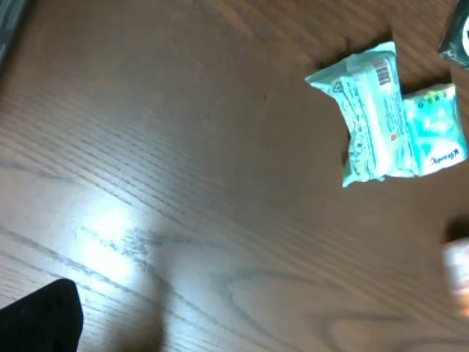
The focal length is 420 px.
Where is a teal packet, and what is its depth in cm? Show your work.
Position in the image: (358, 81)
Edge pixels: (349, 57), (368, 180)
Apparent size = √((368 - 349)² + (180 - 57)²) = 124 px
Real size ≈ 10.7 cm
Distance from the camera = focal length × real size / apparent size = 420 × 10.7 / 124 = 36.2 cm
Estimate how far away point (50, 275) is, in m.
0.36
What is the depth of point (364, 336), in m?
0.44
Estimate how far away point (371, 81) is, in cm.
34.8
